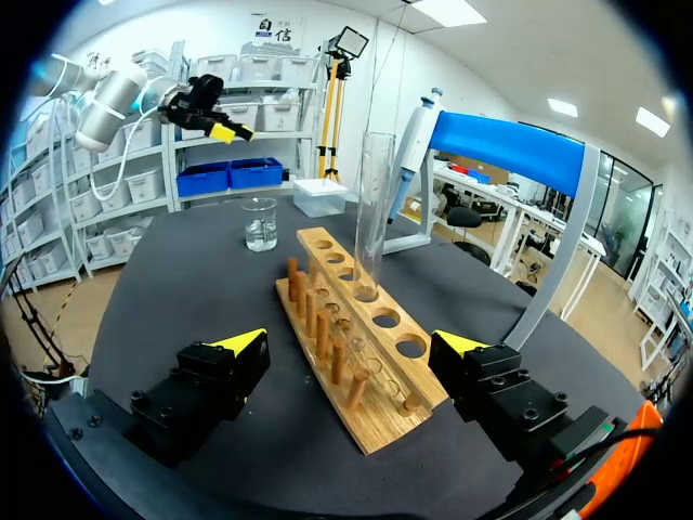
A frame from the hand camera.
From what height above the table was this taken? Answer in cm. 20.6
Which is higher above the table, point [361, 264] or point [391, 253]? point [361, 264]
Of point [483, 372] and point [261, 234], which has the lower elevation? point [261, 234]
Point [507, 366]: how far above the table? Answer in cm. 14.7
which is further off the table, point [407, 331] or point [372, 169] point [372, 169]
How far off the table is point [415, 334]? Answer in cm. 8.6
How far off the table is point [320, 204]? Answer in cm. 3.2
